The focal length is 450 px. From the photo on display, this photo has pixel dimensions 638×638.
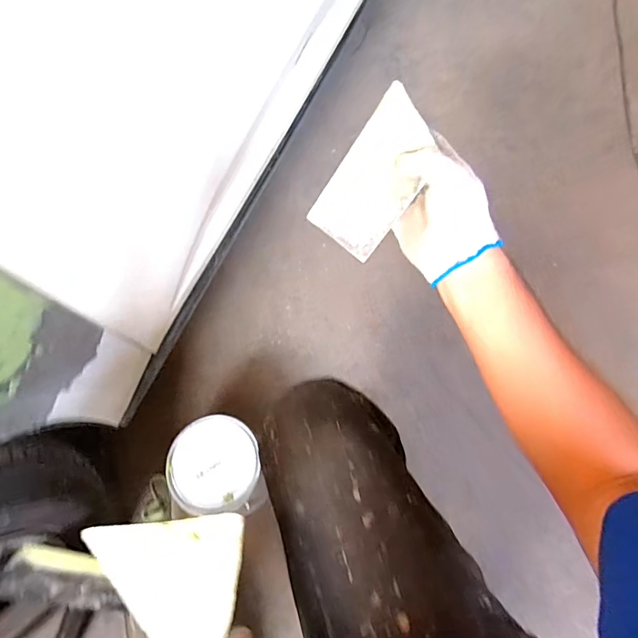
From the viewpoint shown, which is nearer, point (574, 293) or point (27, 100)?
point (27, 100)

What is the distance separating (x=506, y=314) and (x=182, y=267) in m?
0.519

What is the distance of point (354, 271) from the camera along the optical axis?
0.999 meters

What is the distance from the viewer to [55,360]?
0.477 metres

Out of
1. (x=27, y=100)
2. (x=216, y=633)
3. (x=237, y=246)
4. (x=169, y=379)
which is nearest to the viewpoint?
(x=216, y=633)

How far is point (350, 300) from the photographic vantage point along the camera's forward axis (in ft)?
3.280

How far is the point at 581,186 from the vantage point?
108.5 cm

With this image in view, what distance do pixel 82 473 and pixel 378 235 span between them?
533mm

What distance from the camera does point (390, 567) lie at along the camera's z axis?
38.3 cm

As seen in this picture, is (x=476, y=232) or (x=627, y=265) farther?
(x=627, y=265)

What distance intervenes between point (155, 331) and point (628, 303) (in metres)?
0.984

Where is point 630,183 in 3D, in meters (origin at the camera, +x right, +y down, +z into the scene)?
(0.782, -0.340, 1.130)

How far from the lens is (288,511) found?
417mm

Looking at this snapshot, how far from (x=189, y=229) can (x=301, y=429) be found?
0.415 metres

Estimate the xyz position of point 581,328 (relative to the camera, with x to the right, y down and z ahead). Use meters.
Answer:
(0.585, 0.021, 1.005)

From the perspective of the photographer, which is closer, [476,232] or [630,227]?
[476,232]

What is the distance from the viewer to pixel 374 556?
383 mm

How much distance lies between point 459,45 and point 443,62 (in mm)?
73

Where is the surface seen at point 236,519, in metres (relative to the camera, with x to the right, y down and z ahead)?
(-0.055, 0.134, 0.301)

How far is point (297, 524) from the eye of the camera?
41.4 cm

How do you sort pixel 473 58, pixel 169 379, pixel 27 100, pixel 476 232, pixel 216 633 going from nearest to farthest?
1. pixel 216 633
2. pixel 476 232
3. pixel 27 100
4. pixel 169 379
5. pixel 473 58

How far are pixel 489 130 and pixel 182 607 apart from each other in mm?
1260

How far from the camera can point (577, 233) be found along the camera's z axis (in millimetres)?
1070
